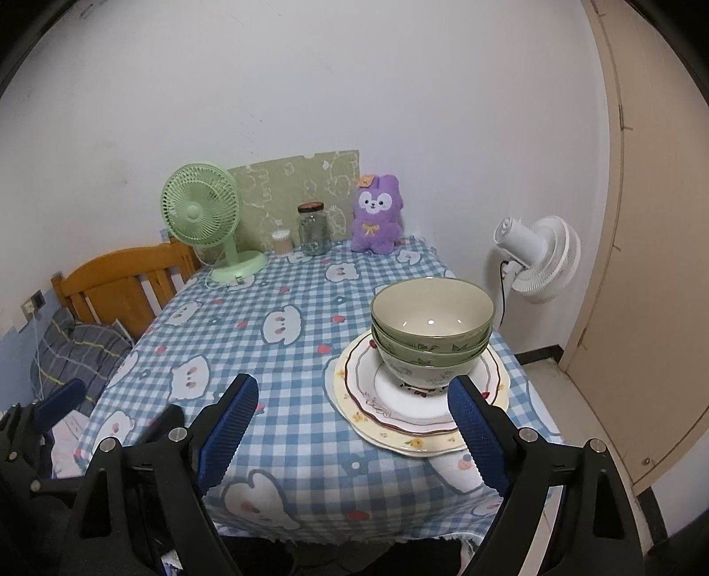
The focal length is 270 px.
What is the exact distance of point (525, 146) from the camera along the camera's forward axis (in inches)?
26.17

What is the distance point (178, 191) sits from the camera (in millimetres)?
484

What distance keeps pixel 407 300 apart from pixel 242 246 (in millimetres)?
673

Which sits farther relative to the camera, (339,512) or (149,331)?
(149,331)

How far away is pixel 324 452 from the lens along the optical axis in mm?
266

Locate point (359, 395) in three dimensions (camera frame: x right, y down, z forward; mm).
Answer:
(8, 93, 270)

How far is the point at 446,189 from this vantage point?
0.75m

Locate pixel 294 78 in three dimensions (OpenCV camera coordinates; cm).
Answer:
(-16.0, -62.5, 55.0)

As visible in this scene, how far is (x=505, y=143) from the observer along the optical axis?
66.5 centimetres

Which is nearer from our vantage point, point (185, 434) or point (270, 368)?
point (185, 434)

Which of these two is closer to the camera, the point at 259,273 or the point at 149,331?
the point at 149,331

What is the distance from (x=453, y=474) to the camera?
22.5cm

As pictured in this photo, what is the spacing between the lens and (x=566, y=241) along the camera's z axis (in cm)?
56.5

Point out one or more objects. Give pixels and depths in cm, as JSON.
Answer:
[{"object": "blue checked tablecloth", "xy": [306, 355], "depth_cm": 40.7}, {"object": "purple plush toy", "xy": [378, 214], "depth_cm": 67.8}, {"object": "green table fan", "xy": [202, 213], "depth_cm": 52.4}]

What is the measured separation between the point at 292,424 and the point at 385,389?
120mm

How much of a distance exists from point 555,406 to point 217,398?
136.2cm

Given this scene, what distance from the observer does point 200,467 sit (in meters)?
0.06

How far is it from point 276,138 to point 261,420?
70.6 centimetres
